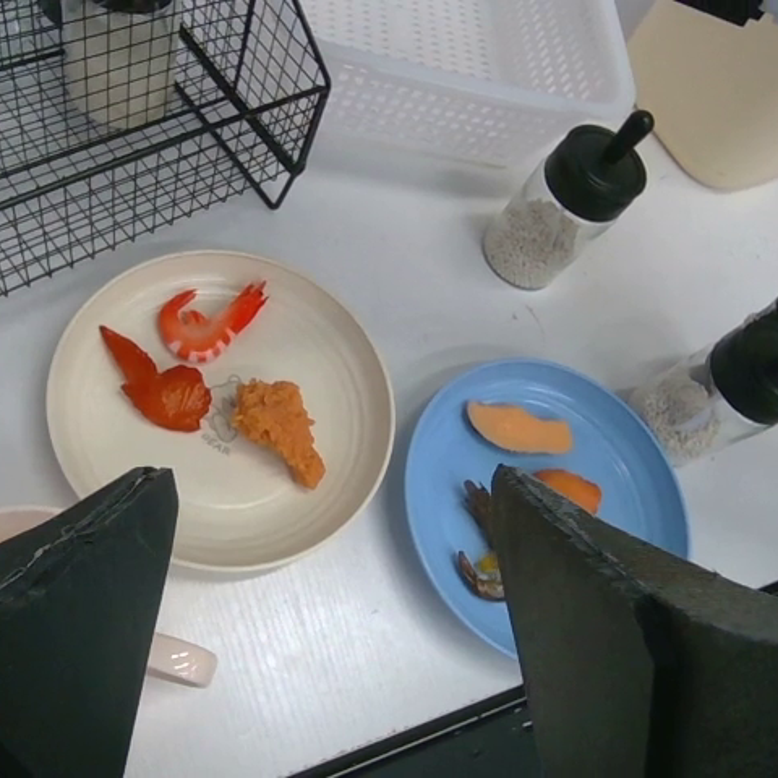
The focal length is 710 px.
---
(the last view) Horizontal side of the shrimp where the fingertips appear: right
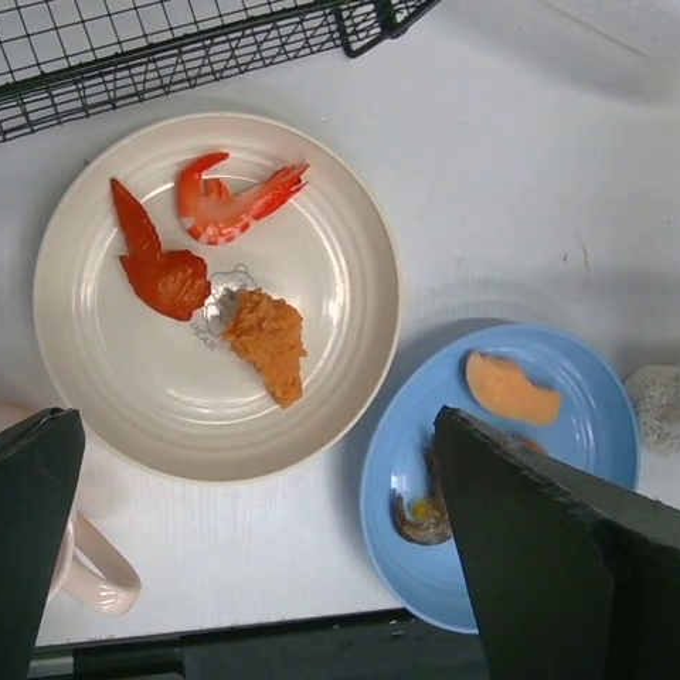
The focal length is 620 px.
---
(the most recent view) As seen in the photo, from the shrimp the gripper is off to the right.
